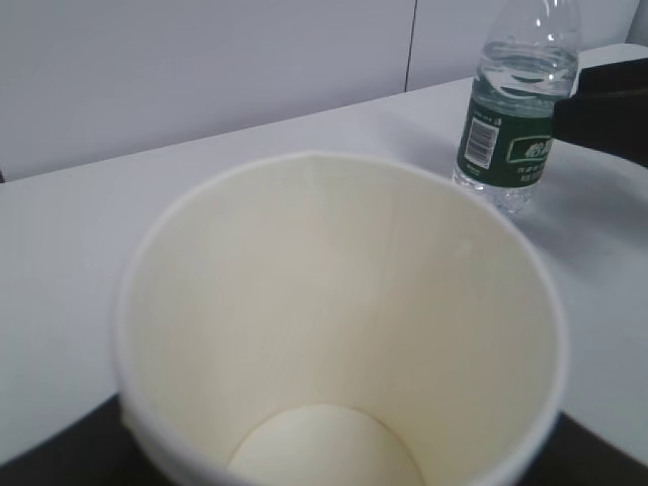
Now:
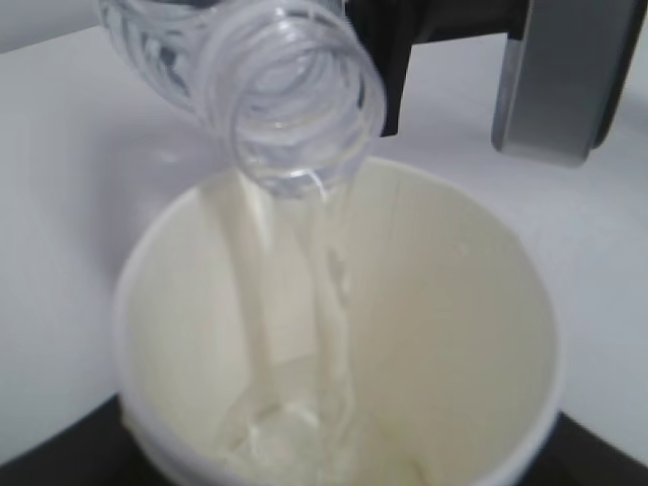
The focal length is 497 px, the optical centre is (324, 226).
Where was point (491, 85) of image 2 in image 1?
out of view
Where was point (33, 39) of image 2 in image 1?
[241, 122]
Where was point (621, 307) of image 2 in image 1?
out of view
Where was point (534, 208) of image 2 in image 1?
out of view
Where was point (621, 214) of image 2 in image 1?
out of view
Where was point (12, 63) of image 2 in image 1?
[224, 141]
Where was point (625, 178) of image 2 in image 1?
out of view
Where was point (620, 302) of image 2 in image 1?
out of view
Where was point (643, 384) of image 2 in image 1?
out of view
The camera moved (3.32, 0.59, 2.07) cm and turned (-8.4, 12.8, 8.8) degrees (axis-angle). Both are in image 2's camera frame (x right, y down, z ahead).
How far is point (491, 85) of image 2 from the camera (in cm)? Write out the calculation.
Same point in image 1: out of view, so can't triangulate
Estimated depth ~ 37.8 cm
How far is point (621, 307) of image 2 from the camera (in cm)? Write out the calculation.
Same point in image 1: out of view, so can't triangulate
Estimated depth ~ 23.4 cm
